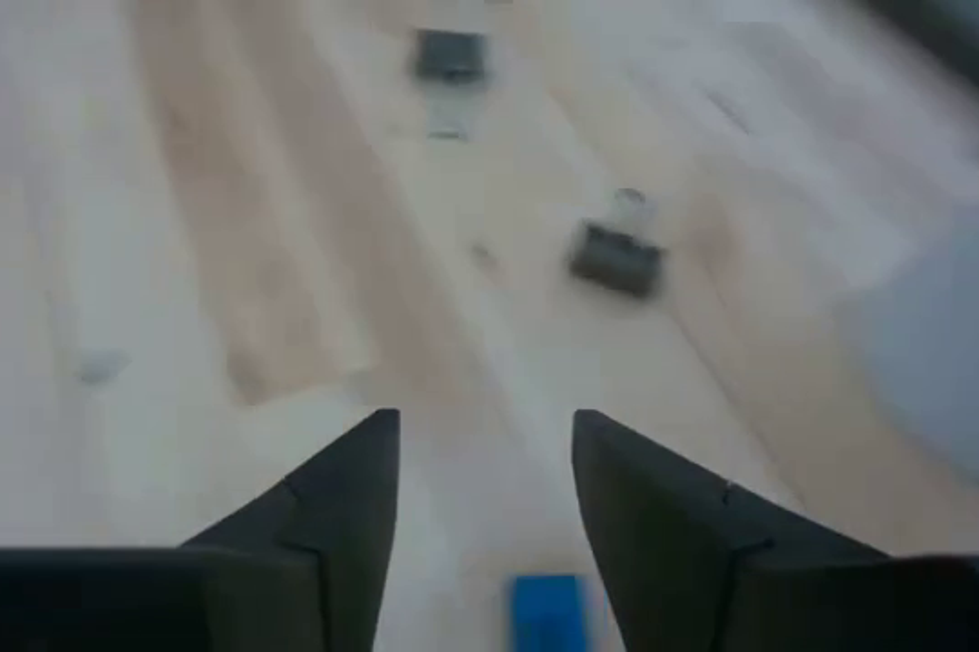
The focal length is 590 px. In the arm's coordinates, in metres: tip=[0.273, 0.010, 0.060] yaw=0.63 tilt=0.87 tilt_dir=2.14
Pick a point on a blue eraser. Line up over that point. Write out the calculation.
Blue eraser: at (548, 622)
Going straight down, the gripper lands at: (444, 521)
Offset right in the picture ≈ 0.029 m
Offset up in the picture ≈ -0.028 m
Picture right, in the arm's axes = (cos(yaw), sin(yaw)) = (cos(0.63), sin(0.63)) = (0.808, 0.589)
Picture up, in the arm's axes = (-sin(yaw), cos(yaw)) = (-0.589, 0.808)
Move = offset right * picture right + offset up * picture up = 0.029 * (0.808, 0.589) + (-0.028) * (-0.589, 0.808) = (0.040, -0.006) m
Target = tip + move = (0.273, 0.010) + (0.040, -0.006) = (0.313, 0.004) m
Length of the move = sqrt(0.040^2 + (-0.006)^2) = 0.040 m
Lined up already (within 0.02 m)? 0.040 >= 0.02, so no
